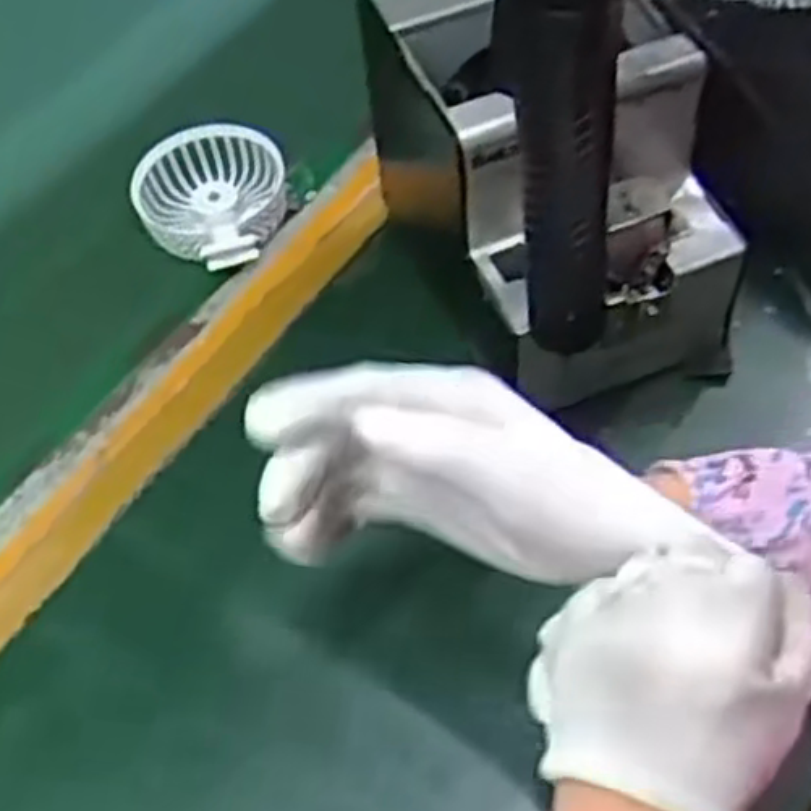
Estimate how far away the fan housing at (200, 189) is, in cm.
65.3
